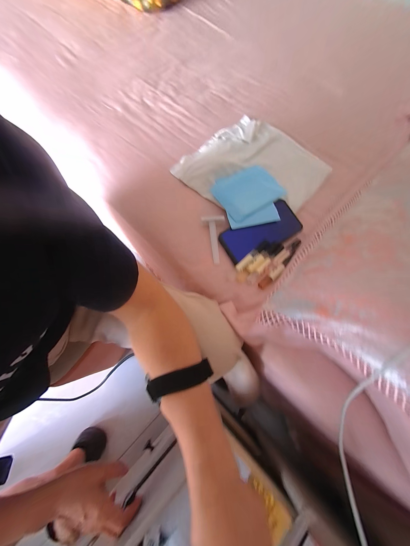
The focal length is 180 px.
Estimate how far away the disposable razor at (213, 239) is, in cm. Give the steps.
Edge pixels: (215, 216), (215, 264)
Actual size across the view ≈ 9.4 cm
Size in pixels = 264 - 216 = 48 px
Distance = focal length · actual size / size in pixels = 180 · 9.4 / 48 = 35.2 cm
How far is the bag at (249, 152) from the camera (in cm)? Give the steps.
Edge pixels: (207, 139), (301, 207)
Actual size across the view ≈ 25.6 cm
Size in pixels = √((301 - 207)² + (207 - 139)²) = 116 px
Distance = focal length · actual size / size in pixels = 180 · 25.6 / 116 = 39.7 cm
